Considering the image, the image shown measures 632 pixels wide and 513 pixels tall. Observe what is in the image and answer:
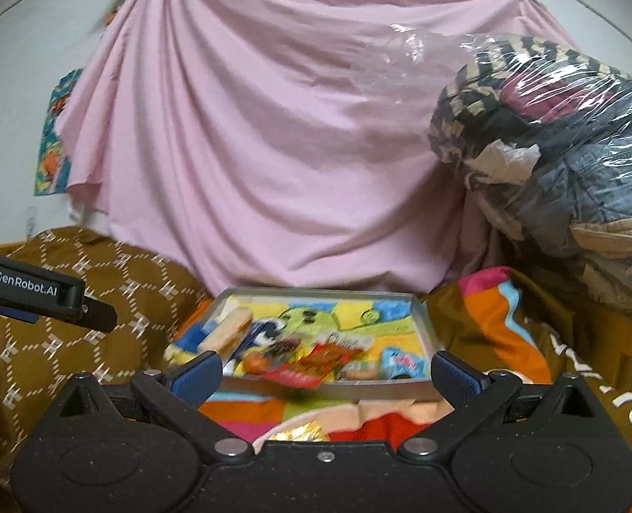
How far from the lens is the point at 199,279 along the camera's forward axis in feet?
1.888

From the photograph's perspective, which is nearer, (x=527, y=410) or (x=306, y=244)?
(x=527, y=410)

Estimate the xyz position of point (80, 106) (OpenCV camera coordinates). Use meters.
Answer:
(-0.543, -0.355, 0.536)

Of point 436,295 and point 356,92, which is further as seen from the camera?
point 356,92

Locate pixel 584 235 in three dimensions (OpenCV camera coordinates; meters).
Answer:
(0.337, -0.033, 0.303)

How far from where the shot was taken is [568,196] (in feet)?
1.032

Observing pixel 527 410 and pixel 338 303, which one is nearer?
pixel 527 410

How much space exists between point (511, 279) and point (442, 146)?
23.3cm

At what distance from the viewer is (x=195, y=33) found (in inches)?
22.33

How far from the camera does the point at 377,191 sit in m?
0.612

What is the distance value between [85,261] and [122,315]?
0.454 ft

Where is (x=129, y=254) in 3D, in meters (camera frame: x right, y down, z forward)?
(-0.323, -0.008, 0.495)

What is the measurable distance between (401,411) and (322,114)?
0.541m

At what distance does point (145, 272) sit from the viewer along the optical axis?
477 millimetres

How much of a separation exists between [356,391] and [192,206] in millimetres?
454

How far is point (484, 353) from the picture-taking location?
355 millimetres

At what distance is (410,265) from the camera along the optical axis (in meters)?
0.590

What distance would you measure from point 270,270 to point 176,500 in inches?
21.44

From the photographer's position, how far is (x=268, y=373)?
0.356 m

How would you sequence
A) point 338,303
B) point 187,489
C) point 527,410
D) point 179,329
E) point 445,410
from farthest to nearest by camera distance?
1. point 338,303
2. point 179,329
3. point 445,410
4. point 527,410
5. point 187,489

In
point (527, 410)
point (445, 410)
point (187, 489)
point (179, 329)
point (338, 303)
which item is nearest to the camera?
point (187, 489)

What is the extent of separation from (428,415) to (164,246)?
53.9 centimetres

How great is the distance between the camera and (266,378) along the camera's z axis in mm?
343
